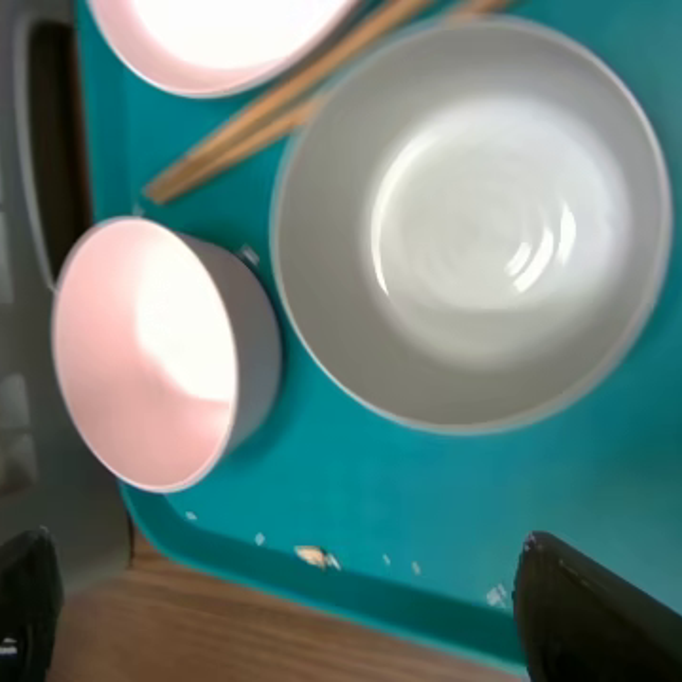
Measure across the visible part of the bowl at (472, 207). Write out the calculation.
True size ≈ 12.2 cm
Edges: (273, 225), (669, 225)
Size in pixels = 669 - 273 = 396 px
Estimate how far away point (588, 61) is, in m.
0.158
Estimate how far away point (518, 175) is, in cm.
20.8
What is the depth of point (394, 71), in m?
0.194
